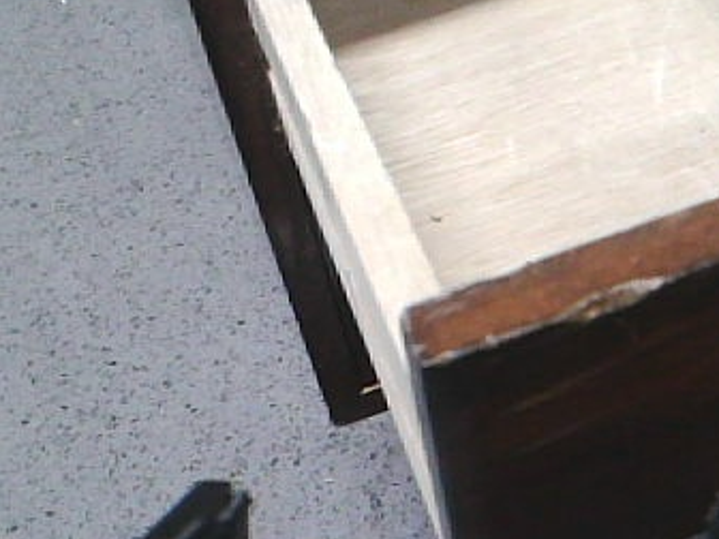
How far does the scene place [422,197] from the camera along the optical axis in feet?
0.75

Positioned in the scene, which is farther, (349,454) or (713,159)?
(349,454)

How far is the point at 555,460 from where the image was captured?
5.60 inches

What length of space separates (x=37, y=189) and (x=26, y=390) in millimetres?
107

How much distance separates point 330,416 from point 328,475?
20 millimetres

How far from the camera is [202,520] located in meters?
0.10

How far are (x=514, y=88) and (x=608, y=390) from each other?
0.420 feet

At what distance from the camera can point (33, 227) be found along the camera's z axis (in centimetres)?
43.8

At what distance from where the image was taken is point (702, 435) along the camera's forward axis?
0.15 m

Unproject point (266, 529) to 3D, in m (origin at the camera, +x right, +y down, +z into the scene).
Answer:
(-0.028, 0.078, 0.325)

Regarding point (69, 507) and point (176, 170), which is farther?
point (176, 170)

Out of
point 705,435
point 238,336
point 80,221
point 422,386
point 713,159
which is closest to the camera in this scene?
point 422,386

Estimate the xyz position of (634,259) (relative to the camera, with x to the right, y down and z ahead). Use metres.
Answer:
(0.033, -0.001, 0.123)

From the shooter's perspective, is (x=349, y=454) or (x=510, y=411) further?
(x=349, y=454)

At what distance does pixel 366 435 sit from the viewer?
341 millimetres

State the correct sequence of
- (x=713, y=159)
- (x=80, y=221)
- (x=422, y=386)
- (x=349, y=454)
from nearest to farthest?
(x=422, y=386), (x=713, y=159), (x=349, y=454), (x=80, y=221)

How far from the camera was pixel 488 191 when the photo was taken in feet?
0.75

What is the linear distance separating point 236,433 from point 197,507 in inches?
9.83

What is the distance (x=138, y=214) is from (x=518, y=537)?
305 millimetres

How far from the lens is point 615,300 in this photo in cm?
12.2

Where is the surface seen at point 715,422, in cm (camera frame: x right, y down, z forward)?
(5.1, 2.2, 14.8)

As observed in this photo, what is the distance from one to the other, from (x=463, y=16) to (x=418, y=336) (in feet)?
0.52

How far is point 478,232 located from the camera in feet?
0.73
